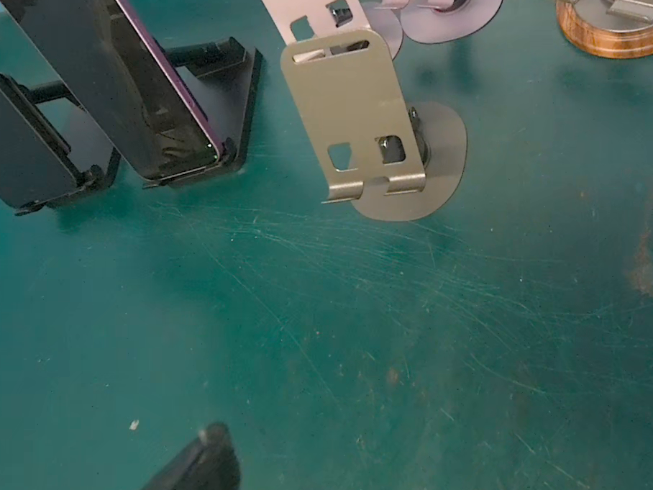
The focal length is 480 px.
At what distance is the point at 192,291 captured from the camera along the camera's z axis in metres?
0.36

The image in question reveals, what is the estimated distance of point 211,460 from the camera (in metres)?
0.10

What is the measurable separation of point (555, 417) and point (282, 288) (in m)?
0.17

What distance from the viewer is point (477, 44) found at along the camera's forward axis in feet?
1.02

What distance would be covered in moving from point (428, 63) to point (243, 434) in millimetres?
245

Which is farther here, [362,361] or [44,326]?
[44,326]

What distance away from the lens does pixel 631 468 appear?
0.19m

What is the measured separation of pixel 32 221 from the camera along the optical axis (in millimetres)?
482

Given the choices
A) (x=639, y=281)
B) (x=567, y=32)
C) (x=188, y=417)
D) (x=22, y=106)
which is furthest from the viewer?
(x=22, y=106)

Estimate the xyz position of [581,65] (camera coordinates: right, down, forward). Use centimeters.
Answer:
(15.7, -10.3, 26.4)

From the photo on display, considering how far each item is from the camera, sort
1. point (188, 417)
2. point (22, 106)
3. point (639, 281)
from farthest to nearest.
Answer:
1. point (22, 106)
2. point (188, 417)
3. point (639, 281)

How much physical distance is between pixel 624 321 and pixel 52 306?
1.294 ft

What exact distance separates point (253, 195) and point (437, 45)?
0.544 feet

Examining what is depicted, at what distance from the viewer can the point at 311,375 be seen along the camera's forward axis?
0.29 meters

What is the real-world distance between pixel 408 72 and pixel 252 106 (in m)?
0.13

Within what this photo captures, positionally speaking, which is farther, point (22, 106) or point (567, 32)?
point (22, 106)

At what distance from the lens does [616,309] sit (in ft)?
0.70

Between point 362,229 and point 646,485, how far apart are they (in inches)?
7.43

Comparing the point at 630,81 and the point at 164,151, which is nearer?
the point at 630,81

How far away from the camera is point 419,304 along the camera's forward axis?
0.27m

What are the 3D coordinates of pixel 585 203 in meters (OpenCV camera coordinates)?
(0.139, -0.020, 0.236)

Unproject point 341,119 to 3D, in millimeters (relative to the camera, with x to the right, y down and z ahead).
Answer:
(9, -62, 250)

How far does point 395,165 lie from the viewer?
0.26 meters
